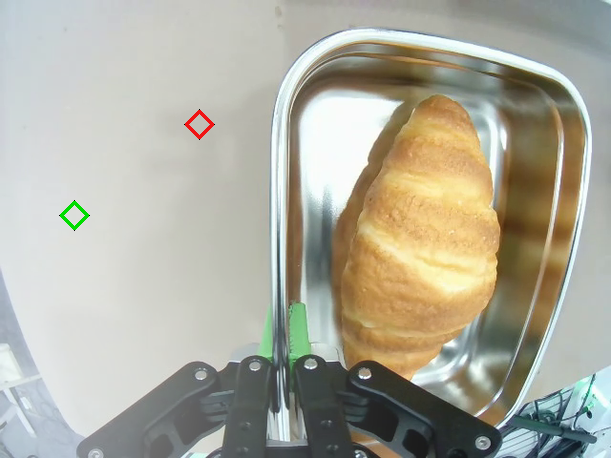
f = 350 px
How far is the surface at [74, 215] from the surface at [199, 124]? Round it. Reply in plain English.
Close to 14 cm.
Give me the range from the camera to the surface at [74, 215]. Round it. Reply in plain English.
26 cm, roughly.
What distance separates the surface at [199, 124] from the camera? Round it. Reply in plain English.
Looks like 25 cm.
